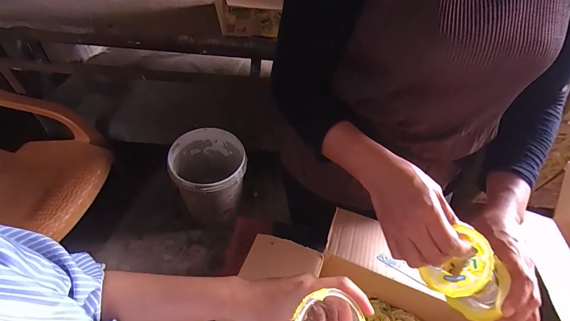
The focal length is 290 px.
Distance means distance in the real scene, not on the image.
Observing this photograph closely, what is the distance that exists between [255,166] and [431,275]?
1.13 meters

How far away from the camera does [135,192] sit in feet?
4.47

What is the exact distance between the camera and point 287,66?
1.04 meters

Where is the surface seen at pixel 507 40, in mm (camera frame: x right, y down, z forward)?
(277, -150, 363)

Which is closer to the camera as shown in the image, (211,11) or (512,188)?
(512,188)

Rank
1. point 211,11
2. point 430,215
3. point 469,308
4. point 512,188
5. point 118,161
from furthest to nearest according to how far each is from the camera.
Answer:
point 118,161
point 211,11
point 512,188
point 469,308
point 430,215

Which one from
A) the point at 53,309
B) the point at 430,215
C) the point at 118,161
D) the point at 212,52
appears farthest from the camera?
the point at 118,161

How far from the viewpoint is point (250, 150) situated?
133.7 cm

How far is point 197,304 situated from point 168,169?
912 mm

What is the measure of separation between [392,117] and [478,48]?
0.14 meters

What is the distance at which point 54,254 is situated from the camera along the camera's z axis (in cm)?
28.5

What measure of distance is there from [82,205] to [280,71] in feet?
2.80

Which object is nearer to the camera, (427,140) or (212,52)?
(427,140)

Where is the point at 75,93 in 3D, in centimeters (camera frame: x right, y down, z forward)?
(-103.9, -33.2, 144.4)

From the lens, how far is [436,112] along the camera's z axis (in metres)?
0.42

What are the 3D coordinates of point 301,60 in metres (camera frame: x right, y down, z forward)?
(0.055, -0.343, 0.997)

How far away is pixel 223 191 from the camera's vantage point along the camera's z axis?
3.717 feet

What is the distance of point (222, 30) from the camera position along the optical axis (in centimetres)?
91.6

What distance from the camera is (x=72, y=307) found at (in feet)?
0.79

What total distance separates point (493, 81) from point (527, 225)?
1.064 ft

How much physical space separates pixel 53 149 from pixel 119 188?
11.76 inches

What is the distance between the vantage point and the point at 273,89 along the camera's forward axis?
1109mm
